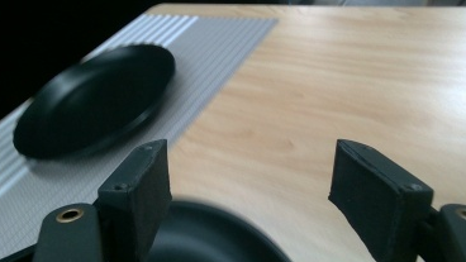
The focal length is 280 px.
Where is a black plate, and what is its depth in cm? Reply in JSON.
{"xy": [94, 104], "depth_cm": 36.8}
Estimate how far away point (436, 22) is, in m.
0.295
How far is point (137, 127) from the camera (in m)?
0.318
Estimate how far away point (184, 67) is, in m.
0.376
